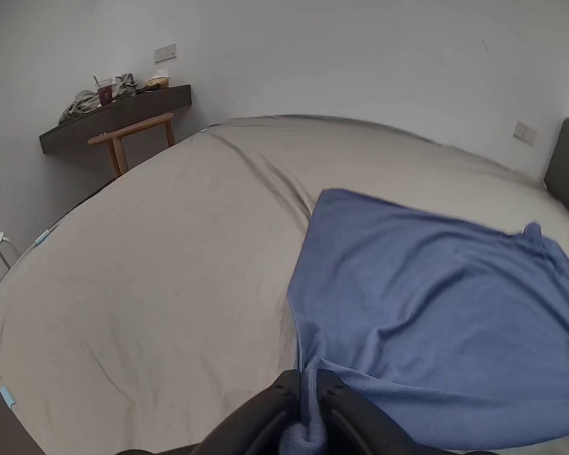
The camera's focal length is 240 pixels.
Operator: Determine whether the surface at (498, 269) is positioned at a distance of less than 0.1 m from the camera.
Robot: no
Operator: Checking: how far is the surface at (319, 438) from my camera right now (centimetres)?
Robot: About 6.6 cm from the camera.
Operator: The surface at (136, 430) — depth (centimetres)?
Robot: 14.6 cm, roughly.
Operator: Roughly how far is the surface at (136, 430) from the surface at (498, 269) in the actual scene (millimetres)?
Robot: That's roughly 563 mm.
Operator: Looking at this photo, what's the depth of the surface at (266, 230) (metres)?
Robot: The camera is 0.399 m from the surface at (266, 230).
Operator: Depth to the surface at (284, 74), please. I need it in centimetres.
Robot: 118.9 cm from the camera.
